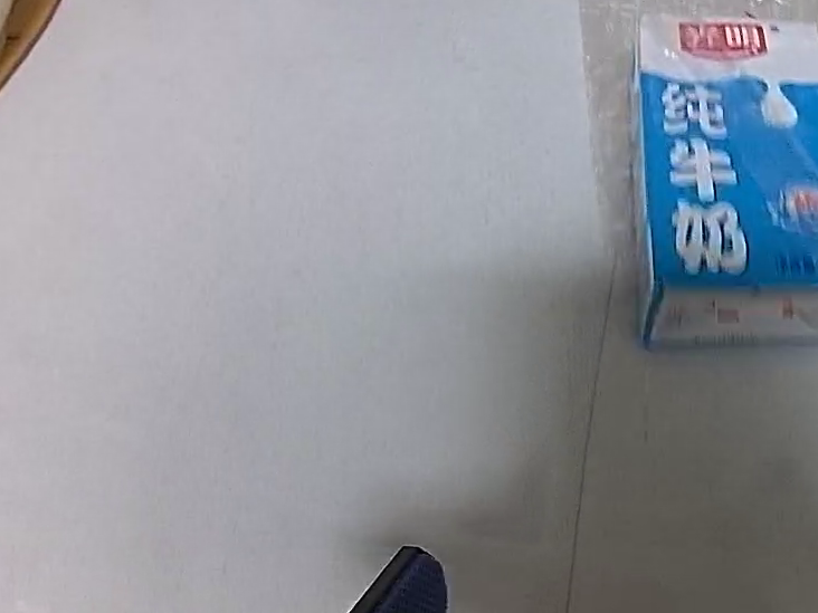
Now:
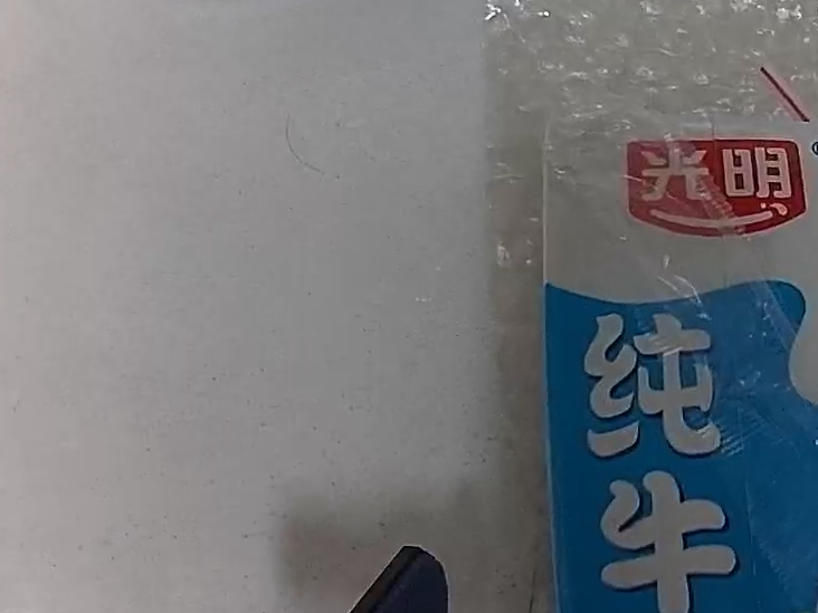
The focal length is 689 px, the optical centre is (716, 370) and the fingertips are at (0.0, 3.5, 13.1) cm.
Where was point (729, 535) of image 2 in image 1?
[733, 168]
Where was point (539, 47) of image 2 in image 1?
[615, 8]
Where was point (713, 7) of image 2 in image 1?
out of view
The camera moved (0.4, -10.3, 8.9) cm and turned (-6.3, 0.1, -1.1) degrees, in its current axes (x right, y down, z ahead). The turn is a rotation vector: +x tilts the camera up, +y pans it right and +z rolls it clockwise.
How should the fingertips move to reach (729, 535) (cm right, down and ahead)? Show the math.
Match in image 1: (733, 168)
Lens distortion: small
With the camera's turn undone = (733, 168) rotated by (6.3, -0.1, 1.1) degrees = (737, 83)
Parallax in y = 83 − 535 = -452 px
Pixels from centre = 83 − 370 = -287 px
Depth = (focal length × move down − pixels from centre × move ahead) ÷ parallax = (689 × (-10.3) − (-287) × 8.9) ÷ (-452) = (-7096.7 − (-2554.3)) ÷ (-452) = -4542.4 ÷ (-452) = 10.0 cm
Right of the camera = (x − centre x) × depth ÷ focal length = (729 − 716) × 10.0 ÷ 689 = 0.2 cm
Down from the camera = (y − centre y) × depth ÷ focal length = (535 − 370) × 10.0 ÷ 689 = 2.4 cm
Offset = (right, down, depth) − fingertips = (0.2, 2.4, 10.0) − (0.0, 3.5, 13.1) = (0.2, -1.1, -3.1) cm
Would the fingertips close on that exact spot? maybe
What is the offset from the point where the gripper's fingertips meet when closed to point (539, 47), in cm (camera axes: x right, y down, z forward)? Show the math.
Match in image 1: (615, 8)
Lens distortion: too large to triangulate
Estimated depth ≈ 16.4 cm
Right of the camera ≈ -4.7 cm
Down from the camera ≈ -8.6 cm
Offset = (right, down, depth) − fingertips = (-4.7, -8.6, 16.4) − (0.0, 3.5, 13.1) = (-4.7, -12.1, 3.3) cm
Would the fingertips close on that exact spot? no
